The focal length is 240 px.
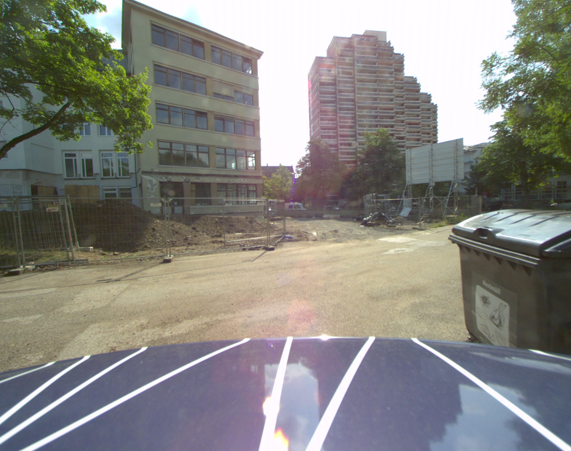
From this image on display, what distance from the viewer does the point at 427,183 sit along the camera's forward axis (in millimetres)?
21967

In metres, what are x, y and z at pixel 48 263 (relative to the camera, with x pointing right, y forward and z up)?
(-6.84, 7.25, -1.09)

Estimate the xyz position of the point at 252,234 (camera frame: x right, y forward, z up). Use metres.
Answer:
(-2.09, 15.64, -0.58)

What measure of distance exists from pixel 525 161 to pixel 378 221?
26229 millimetres

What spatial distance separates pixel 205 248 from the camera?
35.6ft

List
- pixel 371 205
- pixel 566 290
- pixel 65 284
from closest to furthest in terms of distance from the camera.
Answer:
1. pixel 566 290
2. pixel 65 284
3. pixel 371 205

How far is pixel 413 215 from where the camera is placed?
2080cm

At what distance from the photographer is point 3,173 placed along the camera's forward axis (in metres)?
24.0

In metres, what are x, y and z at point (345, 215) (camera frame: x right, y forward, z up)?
(7.70, 30.80, 1.33)

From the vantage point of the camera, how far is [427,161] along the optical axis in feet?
71.6

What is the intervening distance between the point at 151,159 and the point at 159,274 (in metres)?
21.1

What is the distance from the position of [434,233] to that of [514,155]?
90.3ft

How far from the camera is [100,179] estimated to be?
92.2 ft

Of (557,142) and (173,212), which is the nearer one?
(557,142)

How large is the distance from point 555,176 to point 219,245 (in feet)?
140

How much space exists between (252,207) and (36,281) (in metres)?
24.3

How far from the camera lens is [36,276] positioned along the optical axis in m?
6.64

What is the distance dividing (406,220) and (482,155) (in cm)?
3861

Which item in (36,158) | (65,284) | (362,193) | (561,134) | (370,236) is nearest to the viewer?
(65,284)

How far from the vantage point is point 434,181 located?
70.5ft

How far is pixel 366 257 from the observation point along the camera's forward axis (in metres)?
8.08

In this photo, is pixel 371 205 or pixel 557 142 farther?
pixel 371 205

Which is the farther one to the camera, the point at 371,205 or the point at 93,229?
the point at 371,205
